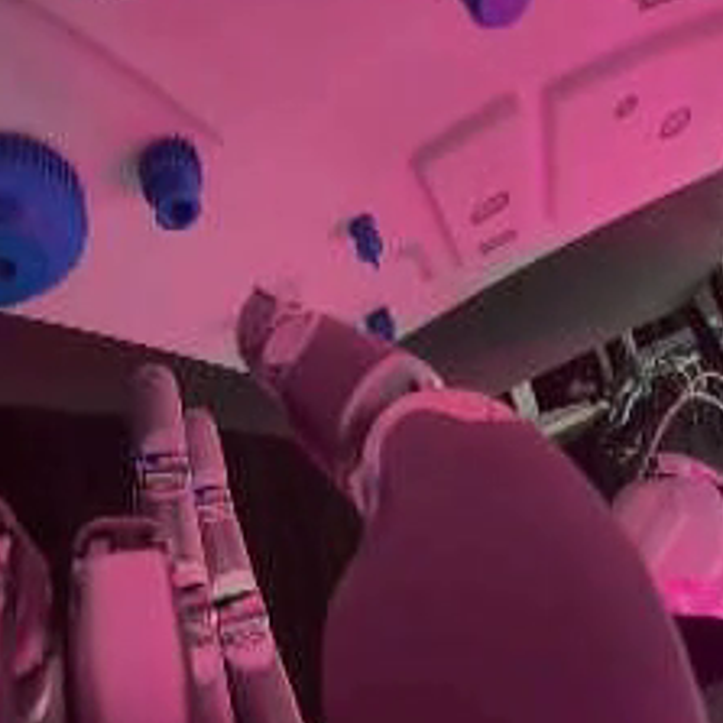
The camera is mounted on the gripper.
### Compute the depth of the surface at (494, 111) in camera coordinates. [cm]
19.5

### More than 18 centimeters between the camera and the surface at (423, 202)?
Yes

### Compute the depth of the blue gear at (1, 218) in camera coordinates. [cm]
10.8

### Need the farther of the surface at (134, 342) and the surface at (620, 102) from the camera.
surface at (134, 342)

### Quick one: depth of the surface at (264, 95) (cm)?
14.8

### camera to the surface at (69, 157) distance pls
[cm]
12.7

